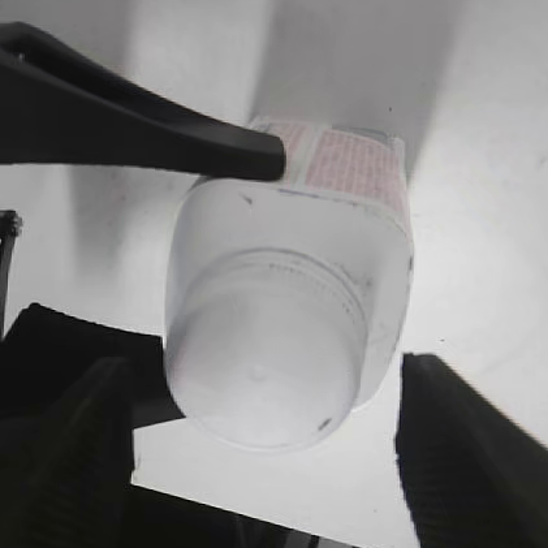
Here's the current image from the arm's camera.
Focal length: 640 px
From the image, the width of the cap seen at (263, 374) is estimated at 3.9 cm.
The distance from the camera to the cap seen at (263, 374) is 11.9 cm.
